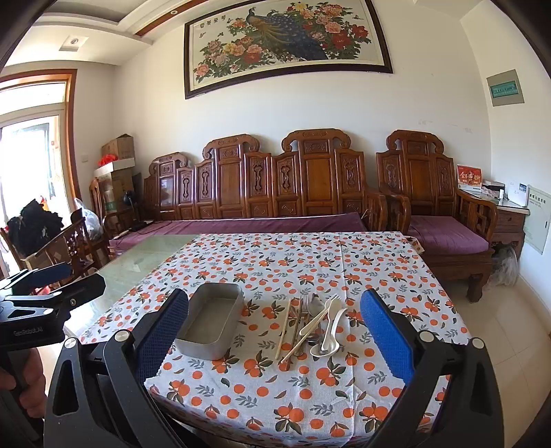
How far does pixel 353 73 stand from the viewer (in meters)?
1.227

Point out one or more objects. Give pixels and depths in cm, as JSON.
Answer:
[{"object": "utensils", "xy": [312, 324], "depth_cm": 42.6}, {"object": "orange-print cloth", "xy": [276, 396], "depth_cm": 28.0}, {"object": "metal tray", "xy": [210, 319], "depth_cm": 47.9}]

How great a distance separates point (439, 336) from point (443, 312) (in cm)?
9.0

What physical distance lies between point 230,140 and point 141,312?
1.497m

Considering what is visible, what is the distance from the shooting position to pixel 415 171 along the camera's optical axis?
1299 mm

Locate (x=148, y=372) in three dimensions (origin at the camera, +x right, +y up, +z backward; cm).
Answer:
(-5.3, -5.9, -6.3)

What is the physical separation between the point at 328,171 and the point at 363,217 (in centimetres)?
42.7

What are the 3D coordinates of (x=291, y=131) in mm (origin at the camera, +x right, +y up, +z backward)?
(130, 784, -1522)

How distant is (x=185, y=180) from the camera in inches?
71.01

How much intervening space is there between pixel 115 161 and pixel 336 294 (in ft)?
7.331

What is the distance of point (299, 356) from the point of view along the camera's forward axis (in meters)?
0.361

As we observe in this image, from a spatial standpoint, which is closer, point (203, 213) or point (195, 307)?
point (195, 307)

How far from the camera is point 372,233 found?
86.6 centimetres

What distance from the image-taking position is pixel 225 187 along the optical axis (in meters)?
1.708

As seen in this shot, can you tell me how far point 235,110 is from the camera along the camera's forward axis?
61.13 inches

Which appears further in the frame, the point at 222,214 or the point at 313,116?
the point at 222,214

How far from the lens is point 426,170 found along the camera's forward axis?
126.9 centimetres
